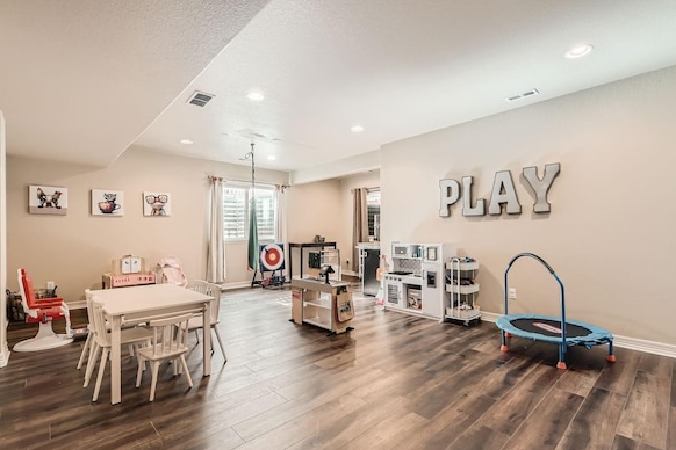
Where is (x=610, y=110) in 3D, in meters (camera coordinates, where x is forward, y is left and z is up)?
(3.46, -2.93, 1.22)

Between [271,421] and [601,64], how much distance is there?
4146 millimetres

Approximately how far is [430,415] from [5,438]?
2653mm

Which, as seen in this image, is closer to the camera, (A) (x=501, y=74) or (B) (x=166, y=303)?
(B) (x=166, y=303)

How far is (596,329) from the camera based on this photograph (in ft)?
10.4

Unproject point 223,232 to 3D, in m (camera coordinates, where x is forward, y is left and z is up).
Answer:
(7.07, 2.49, -0.17)

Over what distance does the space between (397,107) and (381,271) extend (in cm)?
275

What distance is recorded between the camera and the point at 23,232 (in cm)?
504

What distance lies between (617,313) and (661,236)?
0.90 metres

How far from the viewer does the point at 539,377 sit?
106 inches

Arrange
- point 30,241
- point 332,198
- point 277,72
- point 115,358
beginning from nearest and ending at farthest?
point 115,358
point 277,72
point 30,241
point 332,198

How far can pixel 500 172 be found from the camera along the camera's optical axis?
13.9ft

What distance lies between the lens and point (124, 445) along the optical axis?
186 centimetres

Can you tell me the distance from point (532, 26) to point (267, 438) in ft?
11.2

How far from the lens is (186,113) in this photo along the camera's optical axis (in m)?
4.18

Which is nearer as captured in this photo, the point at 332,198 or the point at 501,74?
the point at 501,74

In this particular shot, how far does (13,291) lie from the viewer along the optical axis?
4881 millimetres

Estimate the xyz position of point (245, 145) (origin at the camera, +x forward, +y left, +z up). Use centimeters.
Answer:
(568, 161, 138)

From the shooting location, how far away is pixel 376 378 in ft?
8.93

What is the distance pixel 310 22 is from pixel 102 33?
1283 mm

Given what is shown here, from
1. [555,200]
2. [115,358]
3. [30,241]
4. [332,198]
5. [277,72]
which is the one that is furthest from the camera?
[332,198]

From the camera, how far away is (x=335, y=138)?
5.30 meters

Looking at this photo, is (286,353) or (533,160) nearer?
(286,353)
